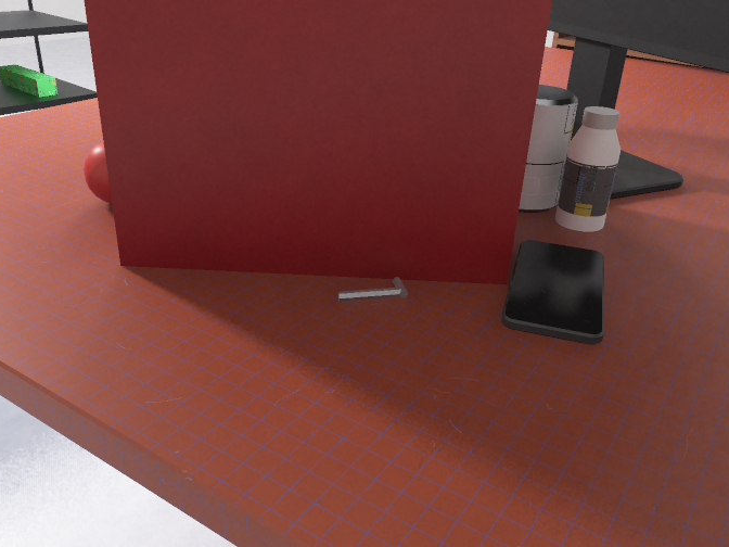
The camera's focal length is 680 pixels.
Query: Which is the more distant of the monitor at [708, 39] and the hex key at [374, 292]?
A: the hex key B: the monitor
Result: B
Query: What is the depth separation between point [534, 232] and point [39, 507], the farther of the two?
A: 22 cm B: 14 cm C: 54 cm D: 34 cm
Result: C
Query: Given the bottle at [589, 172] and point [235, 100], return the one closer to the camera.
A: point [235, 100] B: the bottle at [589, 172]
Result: A
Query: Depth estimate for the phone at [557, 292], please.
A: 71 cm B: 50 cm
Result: B
